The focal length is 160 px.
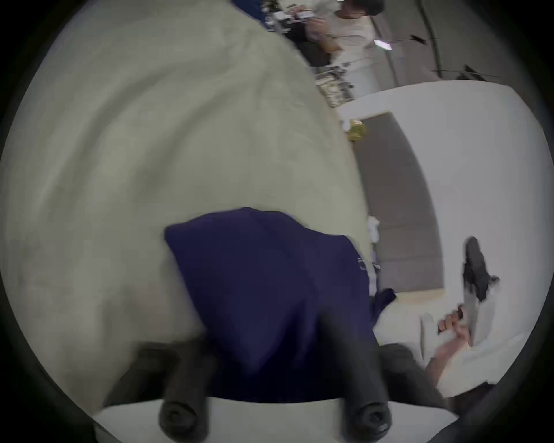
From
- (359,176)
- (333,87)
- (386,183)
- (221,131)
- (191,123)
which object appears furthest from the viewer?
(359,176)

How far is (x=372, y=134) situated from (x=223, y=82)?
40.05 inches

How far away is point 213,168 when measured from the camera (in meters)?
0.110

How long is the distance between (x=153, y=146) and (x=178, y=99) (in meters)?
0.049

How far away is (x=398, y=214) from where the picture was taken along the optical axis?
26.07 inches

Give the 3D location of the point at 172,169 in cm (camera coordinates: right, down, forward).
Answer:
(-6.5, -3.3, 8.6)

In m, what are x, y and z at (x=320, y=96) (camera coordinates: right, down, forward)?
(0.191, -0.559, 0.572)

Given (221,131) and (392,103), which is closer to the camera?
(221,131)

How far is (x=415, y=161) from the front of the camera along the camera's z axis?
2.074 ft

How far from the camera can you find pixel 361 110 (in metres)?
0.873

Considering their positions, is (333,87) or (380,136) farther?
(380,136)

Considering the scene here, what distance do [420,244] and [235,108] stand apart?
0.861 m

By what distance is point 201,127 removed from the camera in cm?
10.4

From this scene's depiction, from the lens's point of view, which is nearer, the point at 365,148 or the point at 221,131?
the point at 221,131

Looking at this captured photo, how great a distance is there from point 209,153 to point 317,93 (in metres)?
0.677

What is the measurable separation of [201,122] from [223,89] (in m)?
0.058

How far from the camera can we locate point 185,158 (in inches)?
3.65

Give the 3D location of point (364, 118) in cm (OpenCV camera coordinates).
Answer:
(58.0, -69.1, 85.0)

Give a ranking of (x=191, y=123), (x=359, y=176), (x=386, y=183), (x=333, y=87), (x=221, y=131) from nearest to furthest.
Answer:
1. (x=191, y=123)
2. (x=221, y=131)
3. (x=333, y=87)
4. (x=386, y=183)
5. (x=359, y=176)

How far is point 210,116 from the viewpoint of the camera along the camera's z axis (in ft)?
0.367

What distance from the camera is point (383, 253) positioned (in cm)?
67.8

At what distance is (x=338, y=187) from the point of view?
1.250ft

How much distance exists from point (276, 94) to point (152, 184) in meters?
0.248
